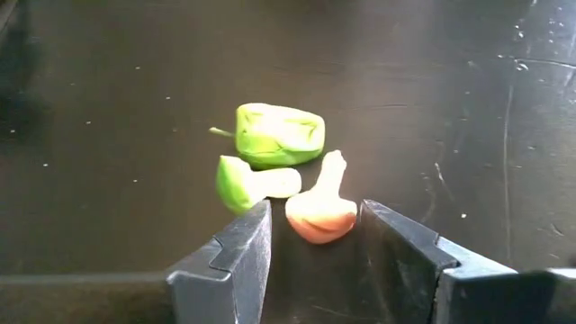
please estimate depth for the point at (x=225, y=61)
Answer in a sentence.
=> The depth of the point at (x=225, y=61) is 16.2 centimeters.
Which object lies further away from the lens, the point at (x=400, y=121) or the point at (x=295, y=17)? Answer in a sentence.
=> Measured from the camera, the farther of the point at (x=400, y=121) and the point at (x=295, y=17) is the point at (x=295, y=17).
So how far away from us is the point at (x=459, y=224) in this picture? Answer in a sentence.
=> Along the camera's viewing axis, the point at (x=459, y=224) is 12.5 centimeters out.
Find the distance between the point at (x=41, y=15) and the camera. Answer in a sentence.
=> From the viewpoint of this photo, the point at (x=41, y=15) is 19.0 centimeters away.
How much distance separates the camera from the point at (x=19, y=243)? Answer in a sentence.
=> The point at (x=19, y=243) lies at roughly 14.8 centimeters from the camera.
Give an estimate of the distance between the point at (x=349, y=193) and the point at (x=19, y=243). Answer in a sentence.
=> The 3D distance between the point at (x=349, y=193) and the point at (x=19, y=243) comes to 16.8 centimeters.
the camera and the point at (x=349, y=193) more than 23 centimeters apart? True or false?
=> false
